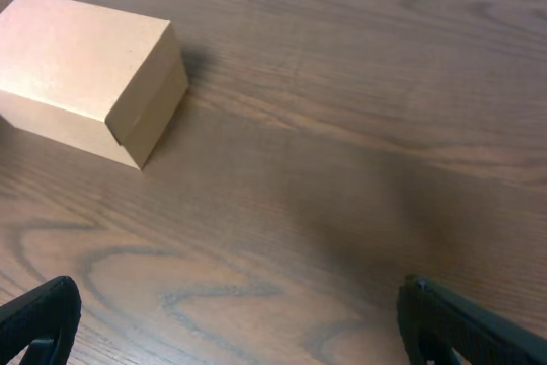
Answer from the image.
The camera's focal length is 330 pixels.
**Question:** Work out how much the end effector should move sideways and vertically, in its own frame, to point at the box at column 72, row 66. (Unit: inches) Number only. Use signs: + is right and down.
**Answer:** (-6.2, -1.6)

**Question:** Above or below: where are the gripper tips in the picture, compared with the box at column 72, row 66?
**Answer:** below

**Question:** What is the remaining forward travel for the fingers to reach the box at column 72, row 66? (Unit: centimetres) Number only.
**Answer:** 25.6

